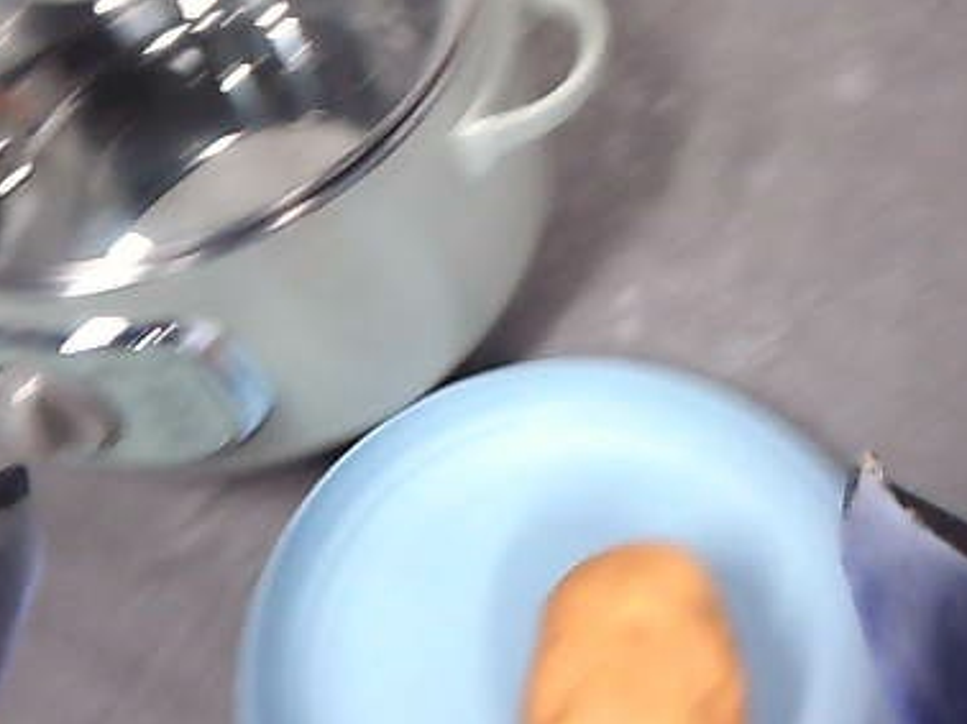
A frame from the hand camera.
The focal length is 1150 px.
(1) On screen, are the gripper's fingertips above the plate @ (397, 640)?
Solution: Yes.
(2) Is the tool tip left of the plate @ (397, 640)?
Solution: No.
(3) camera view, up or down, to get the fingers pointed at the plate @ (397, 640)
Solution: down
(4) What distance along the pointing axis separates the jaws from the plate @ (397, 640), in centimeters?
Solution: 19.4
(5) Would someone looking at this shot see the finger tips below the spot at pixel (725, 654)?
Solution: No.
